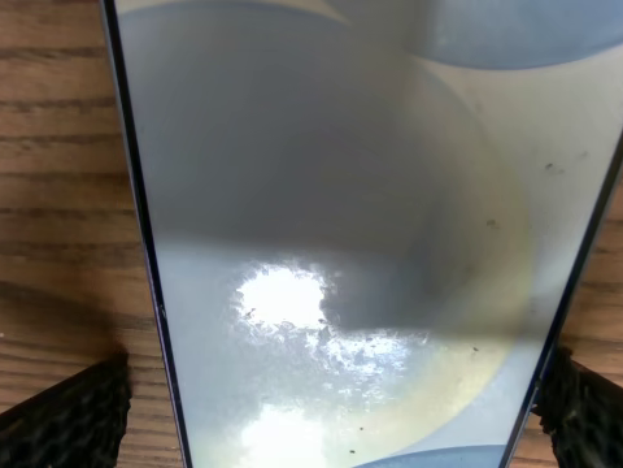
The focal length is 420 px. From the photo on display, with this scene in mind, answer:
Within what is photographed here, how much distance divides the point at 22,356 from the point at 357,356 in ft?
0.243

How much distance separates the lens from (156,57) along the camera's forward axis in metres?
0.062

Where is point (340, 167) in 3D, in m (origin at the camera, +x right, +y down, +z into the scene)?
(0.005, -0.011, 0.067)

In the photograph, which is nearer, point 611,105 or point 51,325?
point 611,105

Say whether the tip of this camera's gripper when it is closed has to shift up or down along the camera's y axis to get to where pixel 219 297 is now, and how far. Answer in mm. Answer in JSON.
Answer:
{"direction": "up", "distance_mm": 22}

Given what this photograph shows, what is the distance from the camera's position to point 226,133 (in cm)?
6.6

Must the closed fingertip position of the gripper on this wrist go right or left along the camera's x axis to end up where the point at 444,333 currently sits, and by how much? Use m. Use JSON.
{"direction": "right", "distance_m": 0.024}

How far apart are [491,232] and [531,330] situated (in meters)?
0.025

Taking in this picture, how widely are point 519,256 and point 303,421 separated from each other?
2.25 inches

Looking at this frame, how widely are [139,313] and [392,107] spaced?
65 mm

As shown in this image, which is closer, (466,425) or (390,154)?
(390,154)

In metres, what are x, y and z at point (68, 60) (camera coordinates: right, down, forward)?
(-0.038, -0.027, 0.066)

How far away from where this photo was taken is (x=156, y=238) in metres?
0.076

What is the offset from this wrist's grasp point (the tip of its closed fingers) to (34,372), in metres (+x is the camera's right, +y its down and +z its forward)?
(-0.065, -0.002, 0.002)

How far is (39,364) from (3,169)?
0.152 feet

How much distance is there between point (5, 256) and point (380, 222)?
0.236ft

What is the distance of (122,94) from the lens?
0.218 feet

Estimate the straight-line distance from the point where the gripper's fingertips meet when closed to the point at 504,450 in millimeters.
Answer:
49

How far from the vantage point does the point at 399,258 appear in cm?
7.4

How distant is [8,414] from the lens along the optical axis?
0.234ft

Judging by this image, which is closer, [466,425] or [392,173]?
[392,173]

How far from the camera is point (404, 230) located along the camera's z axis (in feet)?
0.235

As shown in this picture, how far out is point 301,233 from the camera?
7.2cm

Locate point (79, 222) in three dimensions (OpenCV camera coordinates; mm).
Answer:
(-43, -2, 79)

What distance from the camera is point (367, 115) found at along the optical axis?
0.063 metres
